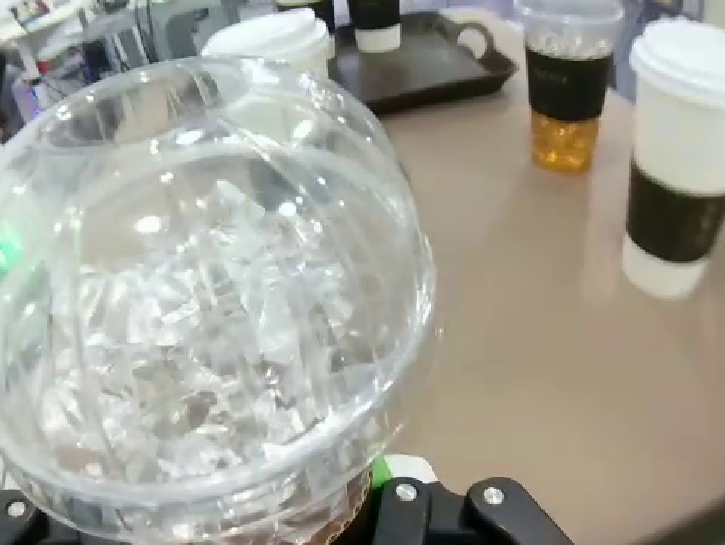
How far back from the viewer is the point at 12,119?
2.866m

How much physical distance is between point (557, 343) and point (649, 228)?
9.4 centimetres

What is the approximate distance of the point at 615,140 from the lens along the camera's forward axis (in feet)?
1.629

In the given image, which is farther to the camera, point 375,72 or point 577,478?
point 375,72

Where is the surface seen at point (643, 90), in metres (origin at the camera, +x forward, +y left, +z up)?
(0.271, -0.161, 0.100)

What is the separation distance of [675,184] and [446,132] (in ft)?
0.947

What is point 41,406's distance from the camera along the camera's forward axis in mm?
75

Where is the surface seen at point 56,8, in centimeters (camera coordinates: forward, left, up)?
(194.8, 132.3, 116.1)

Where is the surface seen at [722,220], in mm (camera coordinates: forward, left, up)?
(294, -228, 30)

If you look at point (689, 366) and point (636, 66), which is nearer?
point (636, 66)

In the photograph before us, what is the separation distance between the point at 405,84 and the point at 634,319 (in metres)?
0.409

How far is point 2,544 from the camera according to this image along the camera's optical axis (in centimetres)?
7.3

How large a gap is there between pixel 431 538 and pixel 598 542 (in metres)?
0.189

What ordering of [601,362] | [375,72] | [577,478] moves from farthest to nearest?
[375,72], [601,362], [577,478]

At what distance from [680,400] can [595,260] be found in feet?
0.422

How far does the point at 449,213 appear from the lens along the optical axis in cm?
44.1

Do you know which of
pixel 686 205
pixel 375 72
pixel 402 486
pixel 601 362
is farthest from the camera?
pixel 375 72

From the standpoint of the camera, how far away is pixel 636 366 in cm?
30.5

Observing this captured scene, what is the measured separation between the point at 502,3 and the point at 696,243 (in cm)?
417.7

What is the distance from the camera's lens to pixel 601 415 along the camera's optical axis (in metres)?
0.285

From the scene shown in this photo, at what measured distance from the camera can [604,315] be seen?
0.339 meters

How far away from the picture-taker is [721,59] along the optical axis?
0.238 metres

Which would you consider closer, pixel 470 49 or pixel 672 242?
pixel 672 242
